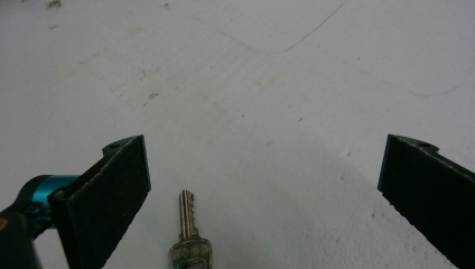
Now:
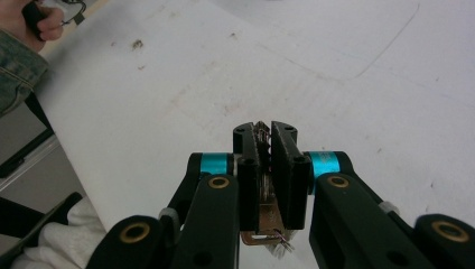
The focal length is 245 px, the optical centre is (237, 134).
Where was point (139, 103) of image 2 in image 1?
[40, 62]
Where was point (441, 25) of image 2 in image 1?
[364, 15]
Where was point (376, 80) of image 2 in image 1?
[304, 55]
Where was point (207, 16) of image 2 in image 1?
out of view
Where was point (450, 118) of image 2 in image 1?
[369, 92]
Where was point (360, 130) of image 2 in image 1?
[283, 99]
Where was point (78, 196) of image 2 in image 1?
out of view
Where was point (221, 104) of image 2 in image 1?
[138, 68]
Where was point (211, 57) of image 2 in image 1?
[137, 23]
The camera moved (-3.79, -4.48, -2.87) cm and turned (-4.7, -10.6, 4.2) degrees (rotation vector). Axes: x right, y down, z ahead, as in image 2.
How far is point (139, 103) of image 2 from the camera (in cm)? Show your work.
Same point in image 1: (40, 62)
Lens distortion: small
Corrected for the turn = (40, 62) rotated by (4.7, 10.6, -4.2) degrees = (97, 61)
Shift in x = 97 − 139 = -42 px
Pixels from centre = 97 − 237 = -140 px
Depth = (focal length × move right − pixels from centre × move ahead) / shift = (245 × (-3.79) − (-140) × (-2.87)) / (-42) = (-928.55 − 401.8) / (-42) = -1330.35 / (-42) = 31.7 cm
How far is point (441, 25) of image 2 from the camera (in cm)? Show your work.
Same point in image 1: (364, 15)
Lens distortion: small
Corrected for the turn = (364, 15) rotated by (4.7, 10.6, -4.2) degrees = (425, -41)
Shift in y = -41 − 25 = -66 px
Pixels from centre = -41 − 134 = -175 px
Depth = (focal length × move down − pixels from centre × move ahead) / shift = (245 × (-4.48) − (-175) × (-2.87)) / (-66) = (-1097.6 − 502.25) / (-66) = -1599.85 / (-66) = 24.2 cm
